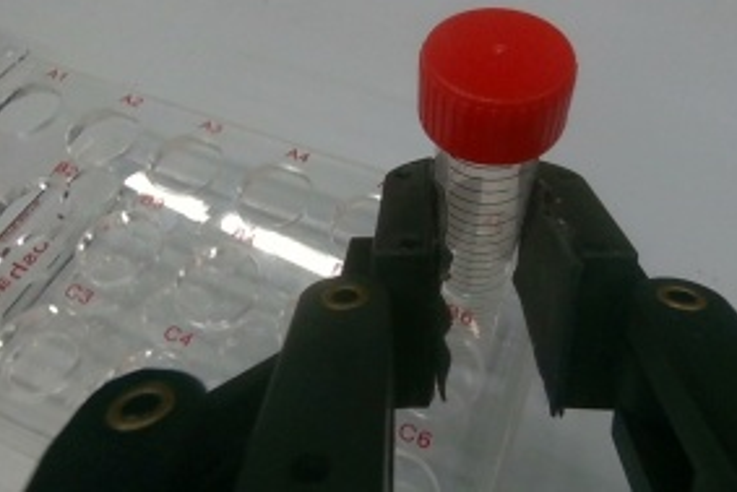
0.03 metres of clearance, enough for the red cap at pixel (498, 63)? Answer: Yes
